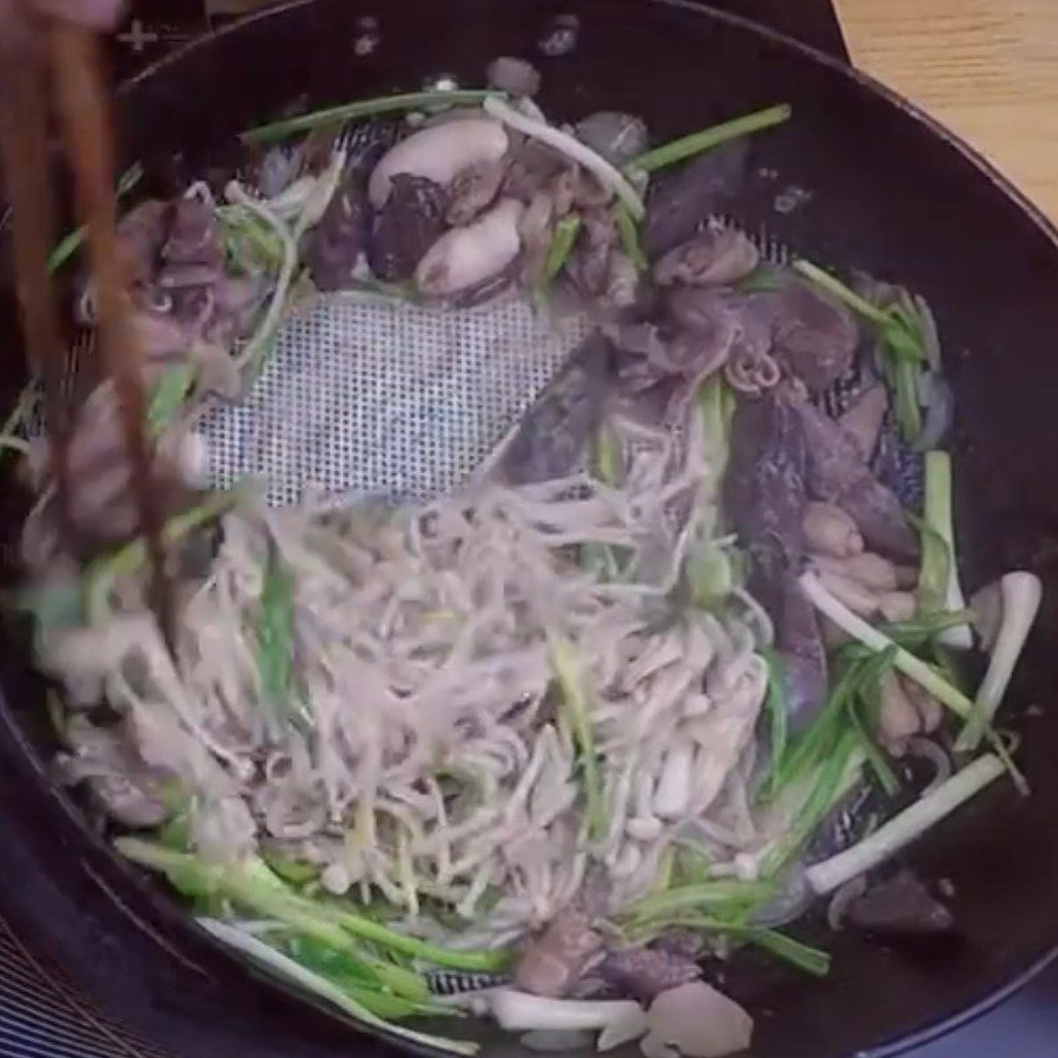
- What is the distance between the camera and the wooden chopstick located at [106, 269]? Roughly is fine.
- 73 cm
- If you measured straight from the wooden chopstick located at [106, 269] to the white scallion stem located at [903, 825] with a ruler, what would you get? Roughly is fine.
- 35 cm
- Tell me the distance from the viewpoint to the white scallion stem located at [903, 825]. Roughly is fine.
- 97 cm
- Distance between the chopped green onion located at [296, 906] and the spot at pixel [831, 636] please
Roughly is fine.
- 19 cm
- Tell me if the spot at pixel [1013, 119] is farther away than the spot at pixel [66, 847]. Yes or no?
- yes
